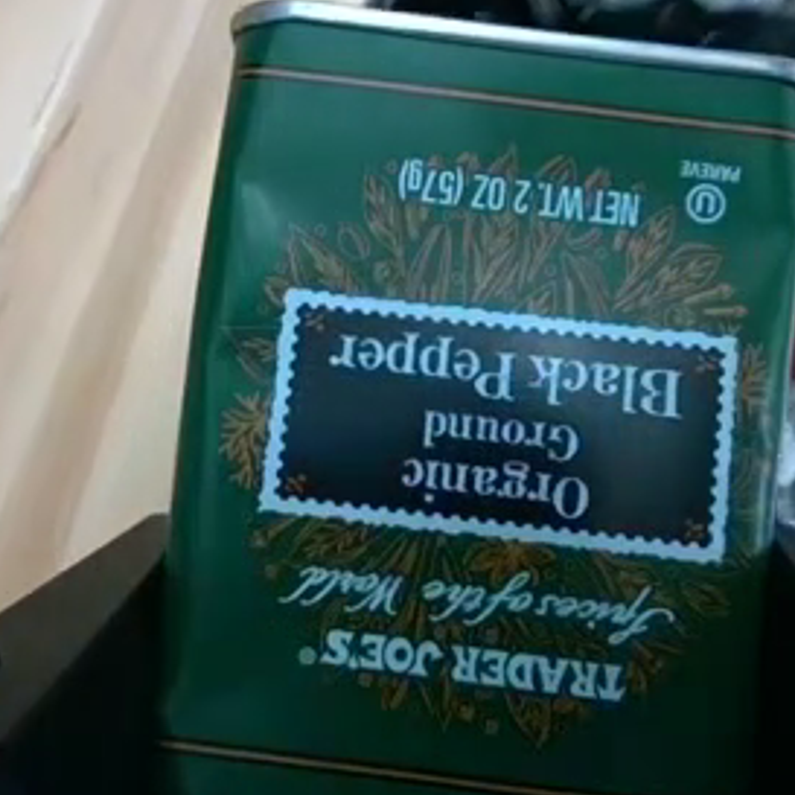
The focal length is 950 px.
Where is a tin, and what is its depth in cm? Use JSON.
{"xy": [499, 272], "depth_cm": 8.7}
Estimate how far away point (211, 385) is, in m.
0.089
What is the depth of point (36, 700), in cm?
6.5
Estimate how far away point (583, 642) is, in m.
0.085
